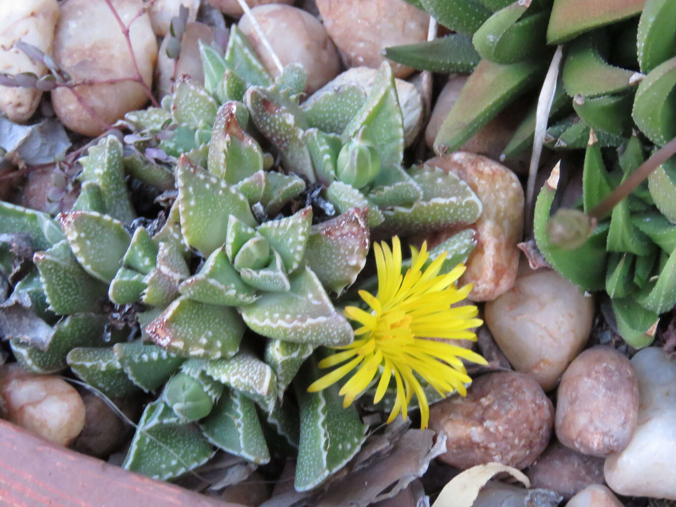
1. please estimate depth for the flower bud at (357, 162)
Roughly 22.8cm.
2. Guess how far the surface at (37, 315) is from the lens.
That's 22.8cm.
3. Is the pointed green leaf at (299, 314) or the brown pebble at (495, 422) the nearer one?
The pointed green leaf is the nearer one.
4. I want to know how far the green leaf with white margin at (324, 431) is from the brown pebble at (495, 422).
5.6cm
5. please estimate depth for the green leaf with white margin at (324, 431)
Somewhere near 22.5cm.
